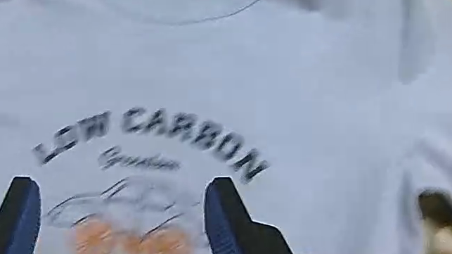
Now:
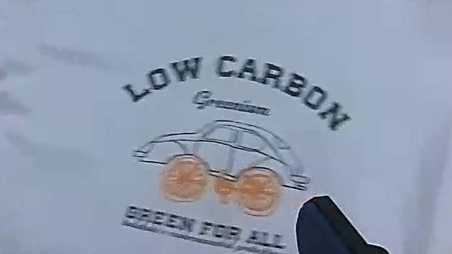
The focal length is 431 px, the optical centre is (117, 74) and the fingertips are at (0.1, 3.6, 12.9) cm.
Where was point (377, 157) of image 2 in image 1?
[300, 206]
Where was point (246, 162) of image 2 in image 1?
[155, 221]
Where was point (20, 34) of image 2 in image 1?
out of view
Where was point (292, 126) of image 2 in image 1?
[203, 179]
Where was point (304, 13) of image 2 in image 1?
[217, 52]
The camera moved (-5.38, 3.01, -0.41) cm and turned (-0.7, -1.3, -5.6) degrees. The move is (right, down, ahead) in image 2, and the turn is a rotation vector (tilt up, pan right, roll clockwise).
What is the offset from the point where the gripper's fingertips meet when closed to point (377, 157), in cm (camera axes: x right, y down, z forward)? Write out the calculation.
Match in image 1: (300, 206)
Lens distortion: too large to triangulate
Estimated depth ≈ 21.1 cm
Right of the camera ≈ 14.9 cm
Down from the camera ≈ 4.8 cm
Offset = (right, down, depth) - fingertips = (14.9, 4.8, 21.1) - (0.1, 3.6, 12.9) = (14.8, 1.2, 8.2) cm
Would the fingertips close on that exact spot? no
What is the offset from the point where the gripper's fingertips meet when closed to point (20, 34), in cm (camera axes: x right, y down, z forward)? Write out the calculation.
Match in image 1: out of view, so can't triangulate
Estimated depth ≈ 30.1 cm
Right of the camera = (x - centre x) * depth / focal length = (20 - 117) * 30.1 / 431 = -6.8 cm
Down from the camera = (y - centre y) * depth / focal length = (34 - 74) * 30.1 / 431 = -2.8 cm
Offset = (right, down, depth) - fingertips = (-6.8, -2.8, 30.1) - (0.1, 3.6, 12.9) = (-6.9, -6.4, 17.2) cm
Would the fingertips close on that exact spot? no
